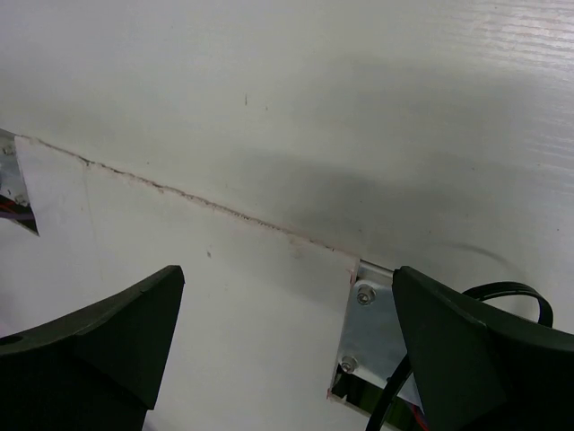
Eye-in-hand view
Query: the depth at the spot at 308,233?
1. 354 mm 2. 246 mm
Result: 2
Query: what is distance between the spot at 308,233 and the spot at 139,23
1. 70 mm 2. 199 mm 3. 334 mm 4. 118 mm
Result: 2
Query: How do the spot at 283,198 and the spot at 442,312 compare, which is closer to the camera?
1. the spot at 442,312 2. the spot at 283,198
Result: 1
